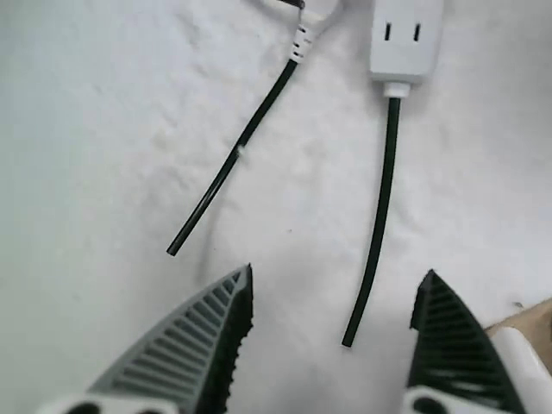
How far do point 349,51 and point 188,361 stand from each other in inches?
6.37

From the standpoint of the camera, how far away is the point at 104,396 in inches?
2.97

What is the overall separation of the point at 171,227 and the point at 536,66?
8.17 inches

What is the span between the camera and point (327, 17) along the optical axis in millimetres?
193

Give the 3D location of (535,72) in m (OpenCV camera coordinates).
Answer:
(0.109, -0.057, 0.164)

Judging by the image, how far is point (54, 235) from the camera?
0.291 m

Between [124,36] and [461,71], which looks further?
[124,36]

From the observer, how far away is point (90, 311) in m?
0.287

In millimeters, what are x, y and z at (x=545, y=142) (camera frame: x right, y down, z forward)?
(115, -28, 166)

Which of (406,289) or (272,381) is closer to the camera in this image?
(406,289)

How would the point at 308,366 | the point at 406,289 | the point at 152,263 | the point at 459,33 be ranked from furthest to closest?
the point at 152,263 > the point at 308,366 > the point at 406,289 > the point at 459,33

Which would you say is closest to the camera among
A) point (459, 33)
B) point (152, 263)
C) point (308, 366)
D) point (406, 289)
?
point (459, 33)

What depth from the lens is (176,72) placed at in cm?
23.1

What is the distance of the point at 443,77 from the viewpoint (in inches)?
6.97

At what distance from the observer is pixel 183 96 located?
23.1 centimetres

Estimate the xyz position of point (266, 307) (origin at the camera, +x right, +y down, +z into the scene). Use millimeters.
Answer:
(-5, 59, 229)

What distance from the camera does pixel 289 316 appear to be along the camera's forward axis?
0.224 metres

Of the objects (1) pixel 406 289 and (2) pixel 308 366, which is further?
(2) pixel 308 366

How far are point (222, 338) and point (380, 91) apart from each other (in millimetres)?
143

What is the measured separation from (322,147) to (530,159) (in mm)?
93

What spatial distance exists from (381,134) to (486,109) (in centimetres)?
4.6

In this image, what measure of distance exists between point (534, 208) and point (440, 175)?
0.041 m

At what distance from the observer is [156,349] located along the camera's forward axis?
8.8cm
